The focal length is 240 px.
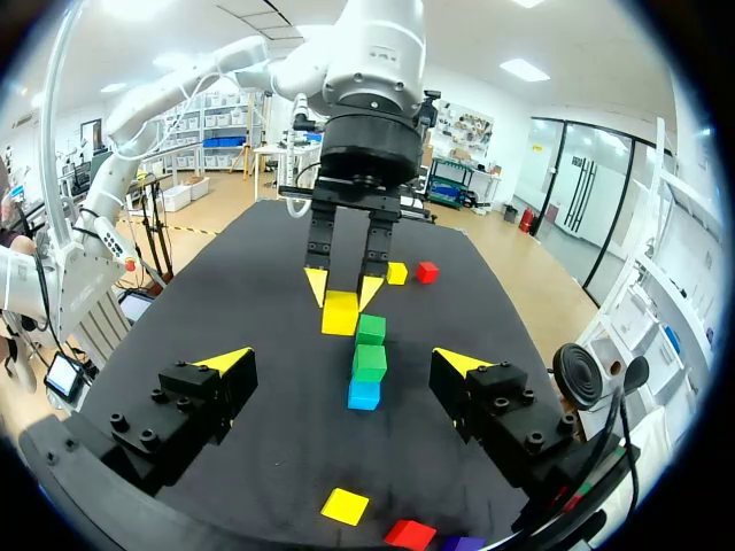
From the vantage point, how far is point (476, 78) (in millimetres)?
3036

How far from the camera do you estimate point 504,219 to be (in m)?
3.956

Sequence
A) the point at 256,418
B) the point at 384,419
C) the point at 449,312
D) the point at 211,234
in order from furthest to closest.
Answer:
the point at 211,234
the point at 449,312
the point at 384,419
the point at 256,418

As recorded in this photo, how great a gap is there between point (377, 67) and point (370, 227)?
0.482ft

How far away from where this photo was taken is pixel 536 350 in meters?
0.333

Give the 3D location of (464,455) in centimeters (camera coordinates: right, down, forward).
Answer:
(12.7, 21.2, 18.9)

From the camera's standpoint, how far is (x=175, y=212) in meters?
2.279

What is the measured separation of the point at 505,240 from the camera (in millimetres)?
3014

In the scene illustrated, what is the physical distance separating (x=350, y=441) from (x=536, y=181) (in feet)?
16.891

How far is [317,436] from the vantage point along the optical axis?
204 millimetres

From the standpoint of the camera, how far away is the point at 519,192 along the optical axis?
3.993m

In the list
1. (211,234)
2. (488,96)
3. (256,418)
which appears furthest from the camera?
(488,96)

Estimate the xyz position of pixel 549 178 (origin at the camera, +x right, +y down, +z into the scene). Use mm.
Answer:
(3591, -1611, 3096)

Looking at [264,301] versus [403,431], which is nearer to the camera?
[403,431]

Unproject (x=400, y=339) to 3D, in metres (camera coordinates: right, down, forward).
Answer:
(0.070, 0.105, 0.338)

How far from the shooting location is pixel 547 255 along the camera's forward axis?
9.470ft

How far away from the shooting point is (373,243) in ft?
0.711

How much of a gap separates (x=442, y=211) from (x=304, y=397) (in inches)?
147.49

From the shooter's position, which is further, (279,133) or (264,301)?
(279,133)

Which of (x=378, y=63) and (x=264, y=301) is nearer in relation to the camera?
(x=378, y=63)

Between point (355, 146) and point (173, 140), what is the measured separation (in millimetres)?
5567

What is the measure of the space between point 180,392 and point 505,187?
215.52 inches

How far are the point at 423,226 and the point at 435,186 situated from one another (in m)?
3.583
